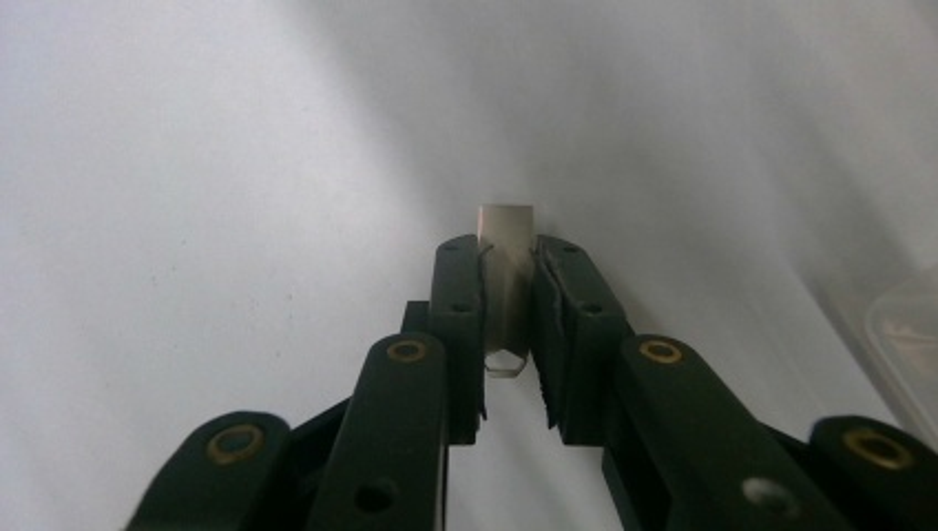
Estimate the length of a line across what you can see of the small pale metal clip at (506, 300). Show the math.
True size ≈ 3.7 cm
Endpoints: (506, 204), (506, 377)
Apparent size = 377 - 204 = 173 px
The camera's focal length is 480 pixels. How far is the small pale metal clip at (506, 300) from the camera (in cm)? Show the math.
Distance from the camera = focal length * true size / apparent size = 480 * 3.7 / 173 = 10.3 cm
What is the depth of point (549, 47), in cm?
13.2
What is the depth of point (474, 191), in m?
0.13
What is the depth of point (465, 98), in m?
0.13
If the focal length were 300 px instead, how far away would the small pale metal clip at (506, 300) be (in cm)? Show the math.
Distance from the camera = focal length * true size / apparent size = 300 * 3.7 / 173 = 6.4 cm
